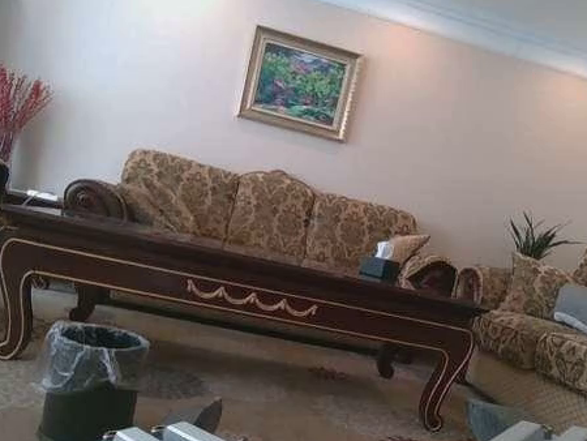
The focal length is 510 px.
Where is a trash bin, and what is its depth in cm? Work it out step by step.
Pixel: (93, 363)
Edges: (41, 379), (136, 399)
Apparent size = sqrt((136 - 41)^2 + (399 - 379)^2) = 97 px
Actual size ≈ 21.9 cm
Distance = focal length * actual size / apparent size = 510 * 21.9 / 97 = 115.1 cm
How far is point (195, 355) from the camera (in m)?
2.24
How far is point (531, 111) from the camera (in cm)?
390.3
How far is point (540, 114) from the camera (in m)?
3.91
